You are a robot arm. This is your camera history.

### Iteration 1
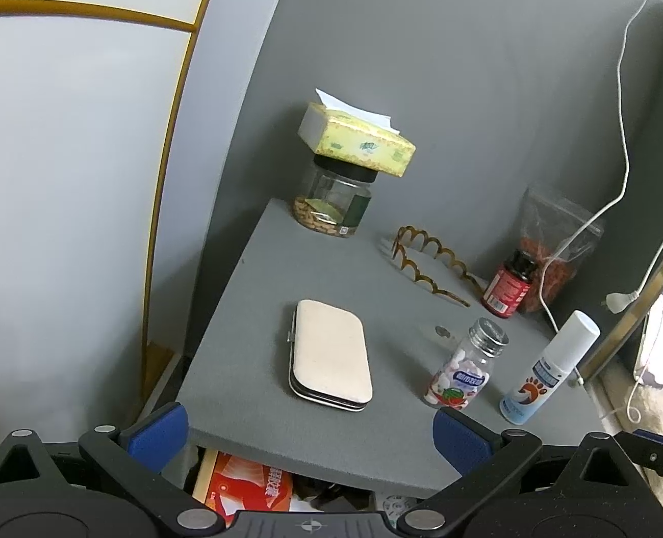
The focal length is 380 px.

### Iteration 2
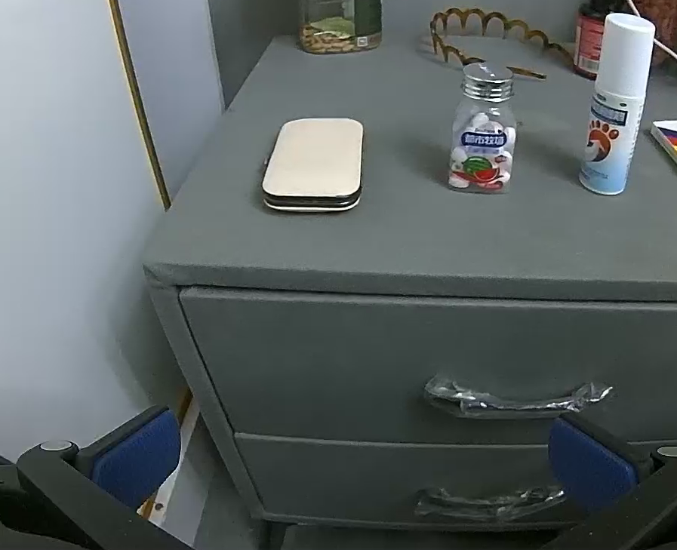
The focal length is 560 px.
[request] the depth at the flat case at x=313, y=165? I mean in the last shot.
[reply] 39.5 centimeters
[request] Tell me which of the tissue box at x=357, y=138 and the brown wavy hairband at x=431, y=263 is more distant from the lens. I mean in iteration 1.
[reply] the brown wavy hairband
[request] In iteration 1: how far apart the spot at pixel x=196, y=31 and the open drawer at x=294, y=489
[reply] 44.9 centimeters
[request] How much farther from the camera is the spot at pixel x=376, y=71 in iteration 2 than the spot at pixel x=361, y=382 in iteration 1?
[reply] 28.0 centimeters
